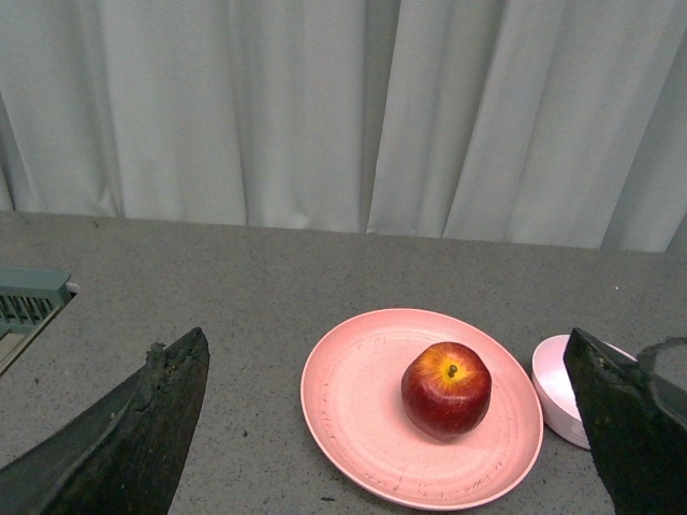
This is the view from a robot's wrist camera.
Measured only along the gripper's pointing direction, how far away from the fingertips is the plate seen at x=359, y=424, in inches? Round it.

It's 8 inches.

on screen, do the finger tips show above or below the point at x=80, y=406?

The finger tips appear above the point at x=80, y=406 in the frame.

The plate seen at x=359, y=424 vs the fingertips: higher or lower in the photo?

In the photo, the plate seen at x=359, y=424 appears lower than the fingertips.

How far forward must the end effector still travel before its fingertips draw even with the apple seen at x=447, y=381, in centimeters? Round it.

It's 19 centimeters.

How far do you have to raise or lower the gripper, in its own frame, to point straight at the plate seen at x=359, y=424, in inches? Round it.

Move the gripper 10 inches down.

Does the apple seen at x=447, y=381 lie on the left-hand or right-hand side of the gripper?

Right!

